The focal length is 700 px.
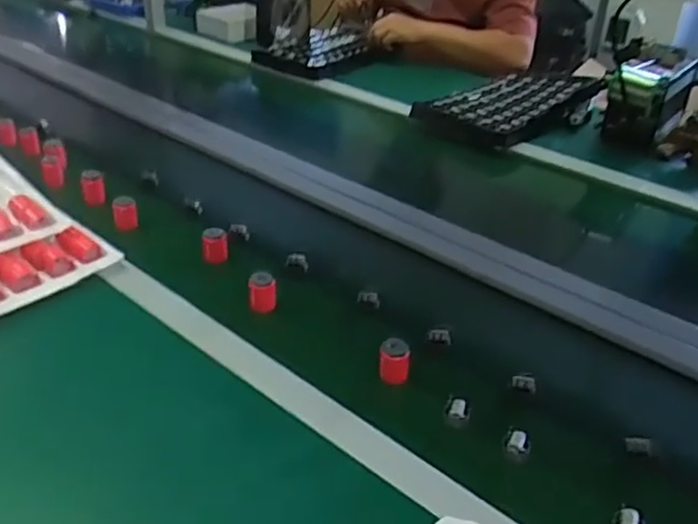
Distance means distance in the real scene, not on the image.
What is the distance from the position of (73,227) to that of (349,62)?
950 mm

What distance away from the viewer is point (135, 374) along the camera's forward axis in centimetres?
77.9

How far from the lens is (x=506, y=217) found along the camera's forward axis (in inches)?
58.13

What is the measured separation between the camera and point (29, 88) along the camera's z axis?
2.587m

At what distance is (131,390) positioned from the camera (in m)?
0.775

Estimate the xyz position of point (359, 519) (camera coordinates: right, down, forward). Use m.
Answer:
(0.009, 0.236, 0.639)

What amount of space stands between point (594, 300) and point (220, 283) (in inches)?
21.53

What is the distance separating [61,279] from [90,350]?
111 mm

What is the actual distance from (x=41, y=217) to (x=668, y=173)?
102.8 centimetres

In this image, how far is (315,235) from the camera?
153.5 cm

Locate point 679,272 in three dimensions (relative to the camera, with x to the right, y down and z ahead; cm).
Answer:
(67.4, 2.1, 142.4)

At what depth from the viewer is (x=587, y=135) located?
137.3 cm

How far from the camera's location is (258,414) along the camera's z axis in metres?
0.722

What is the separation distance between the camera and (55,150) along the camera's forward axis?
1.113 m

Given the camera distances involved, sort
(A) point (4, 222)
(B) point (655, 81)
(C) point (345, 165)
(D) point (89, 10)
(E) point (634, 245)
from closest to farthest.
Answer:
(A) point (4, 222)
(B) point (655, 81)
(E) point (634, 245)
(D) point (89, 10)
(C) point (345, 165)

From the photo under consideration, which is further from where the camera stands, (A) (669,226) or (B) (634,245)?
(B) (634,245)

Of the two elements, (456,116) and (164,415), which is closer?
(164,415)

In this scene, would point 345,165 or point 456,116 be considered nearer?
point 456,116

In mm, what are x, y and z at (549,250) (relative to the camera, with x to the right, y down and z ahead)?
(395, -23, 1370)

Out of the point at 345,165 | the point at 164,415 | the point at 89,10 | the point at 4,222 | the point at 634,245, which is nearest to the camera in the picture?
the point at 164,415

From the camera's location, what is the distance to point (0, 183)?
966mm

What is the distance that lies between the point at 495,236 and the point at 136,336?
0.914 metres

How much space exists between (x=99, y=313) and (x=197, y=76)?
135.1 centimetres
